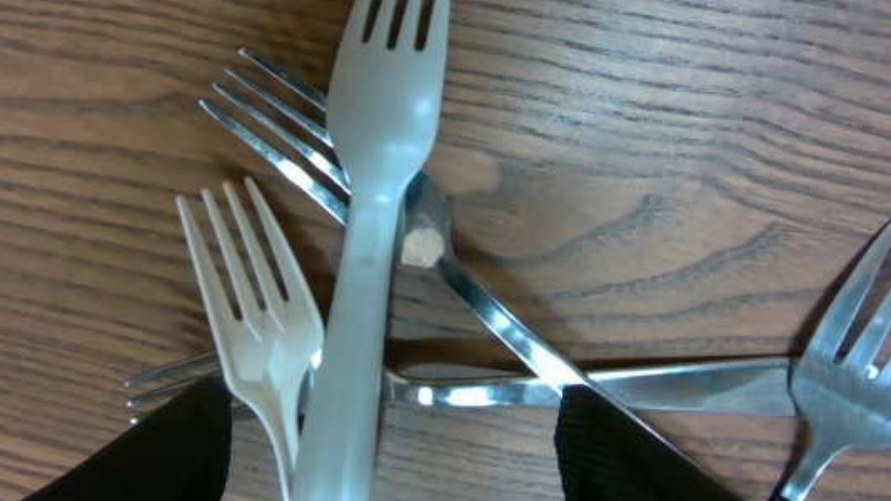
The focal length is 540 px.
In the plane perpendicular to the gripper's axis, the tool must move to align with the metal fork located at (856, 408) by 12.2cm to the right and 3.6cm down.
